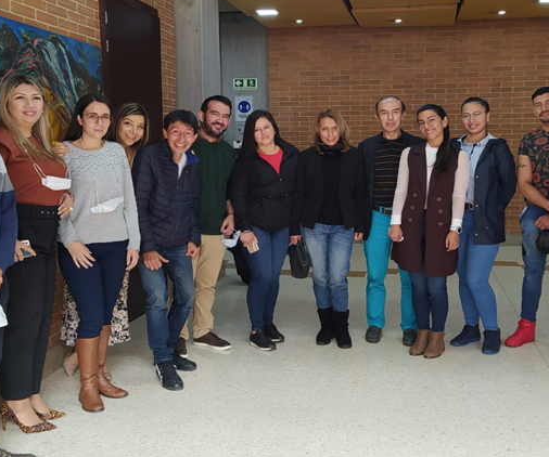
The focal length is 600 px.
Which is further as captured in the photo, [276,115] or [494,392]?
[276,115]

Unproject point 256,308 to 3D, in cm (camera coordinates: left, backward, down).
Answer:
(13, -426, 56)

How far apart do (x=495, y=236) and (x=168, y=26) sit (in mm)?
3771

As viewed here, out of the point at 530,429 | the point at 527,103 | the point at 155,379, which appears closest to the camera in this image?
the point at 530,429

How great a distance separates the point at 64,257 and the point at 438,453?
212 centimetres

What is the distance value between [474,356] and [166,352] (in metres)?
2.05

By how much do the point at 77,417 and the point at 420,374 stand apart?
2051mm

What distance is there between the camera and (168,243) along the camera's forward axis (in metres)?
3.63

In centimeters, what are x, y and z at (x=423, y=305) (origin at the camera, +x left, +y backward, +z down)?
(-101, -408, 52)

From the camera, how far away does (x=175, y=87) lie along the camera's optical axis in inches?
238

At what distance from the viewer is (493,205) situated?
389 cm

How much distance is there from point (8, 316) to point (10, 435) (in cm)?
64

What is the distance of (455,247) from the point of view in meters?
3.78

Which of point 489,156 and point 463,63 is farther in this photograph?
point 463,63

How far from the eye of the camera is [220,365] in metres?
3.98

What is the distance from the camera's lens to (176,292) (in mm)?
3867

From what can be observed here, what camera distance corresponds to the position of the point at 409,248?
3.90m

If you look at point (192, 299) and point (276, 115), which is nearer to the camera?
point (192, 299)

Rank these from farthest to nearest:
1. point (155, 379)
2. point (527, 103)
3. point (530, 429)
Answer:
point (527, 103), point (155, 379), point (530, 429)

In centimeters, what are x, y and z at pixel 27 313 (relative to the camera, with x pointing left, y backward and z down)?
(120, -290, 41)

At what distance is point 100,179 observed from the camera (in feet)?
10.4

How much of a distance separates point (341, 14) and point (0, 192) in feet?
20.0

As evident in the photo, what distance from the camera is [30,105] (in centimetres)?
282
